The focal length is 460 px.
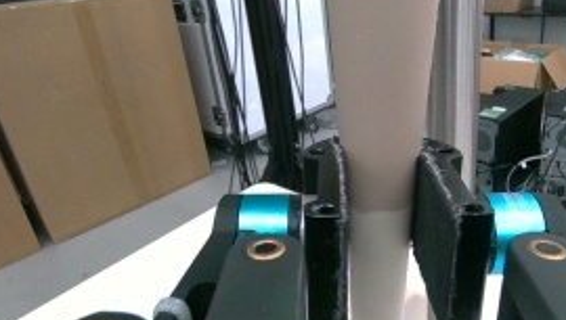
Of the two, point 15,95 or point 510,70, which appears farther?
point 510,70

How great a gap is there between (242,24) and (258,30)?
2.72 inches

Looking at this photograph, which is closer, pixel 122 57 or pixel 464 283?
pixel 464 283

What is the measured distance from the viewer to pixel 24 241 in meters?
1.86

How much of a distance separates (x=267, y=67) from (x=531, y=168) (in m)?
1.07

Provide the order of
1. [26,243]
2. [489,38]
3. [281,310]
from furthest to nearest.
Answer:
[489,38] > [26,243] > [281,310]

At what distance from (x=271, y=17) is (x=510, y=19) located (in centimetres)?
232.8

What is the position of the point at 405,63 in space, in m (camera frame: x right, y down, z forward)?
(0.022, -0.017, 0.079)

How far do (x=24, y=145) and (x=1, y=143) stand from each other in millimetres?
104

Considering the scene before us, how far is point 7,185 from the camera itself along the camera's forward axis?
177.1cm

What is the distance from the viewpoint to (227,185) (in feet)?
7.53

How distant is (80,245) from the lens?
1.97m

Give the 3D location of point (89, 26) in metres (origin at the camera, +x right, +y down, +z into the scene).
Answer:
(-0.738, -0.517, 1.834)

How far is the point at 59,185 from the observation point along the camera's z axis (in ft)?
6.26

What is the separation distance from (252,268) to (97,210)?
2136mm

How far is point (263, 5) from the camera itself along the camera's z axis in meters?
1.37

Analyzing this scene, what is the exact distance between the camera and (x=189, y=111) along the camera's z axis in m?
2.23

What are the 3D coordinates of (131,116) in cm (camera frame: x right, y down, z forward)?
(-64.3, -18.9, 203.0)

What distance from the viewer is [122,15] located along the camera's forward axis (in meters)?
1.91

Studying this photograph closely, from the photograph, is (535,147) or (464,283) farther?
(535,147)

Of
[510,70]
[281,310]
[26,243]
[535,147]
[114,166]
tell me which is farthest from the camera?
[510,70]

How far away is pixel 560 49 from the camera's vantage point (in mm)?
2476
